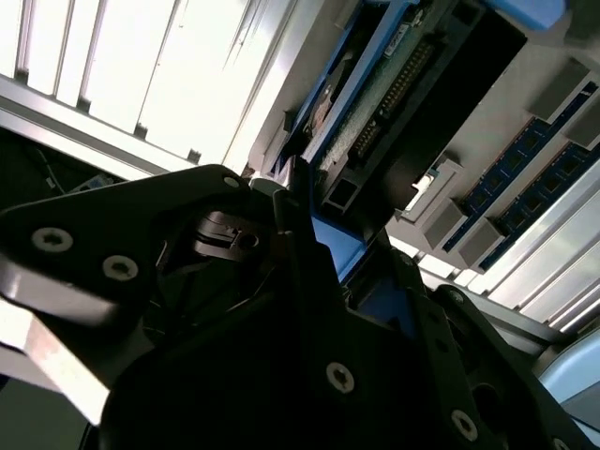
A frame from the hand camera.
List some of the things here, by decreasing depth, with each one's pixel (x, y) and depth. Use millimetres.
- light blue plastic object: [577, 368], 338 mm
- blue RAM module: [574, 160], 249 mm
- blue RAM module: [536, 134], 240 mm
- light blue plastic object: [346, 248], 124 mm

